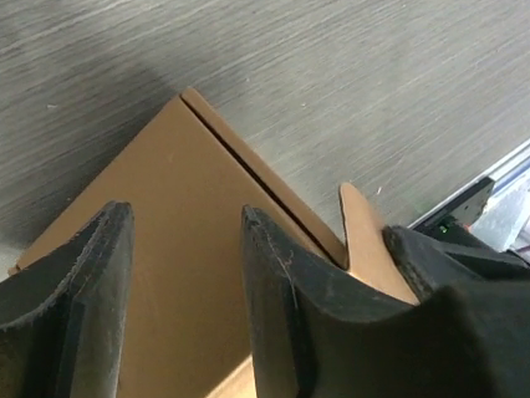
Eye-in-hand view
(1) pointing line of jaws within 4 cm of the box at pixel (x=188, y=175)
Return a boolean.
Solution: True
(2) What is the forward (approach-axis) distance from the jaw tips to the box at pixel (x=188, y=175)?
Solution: 1 in from the fingertips.
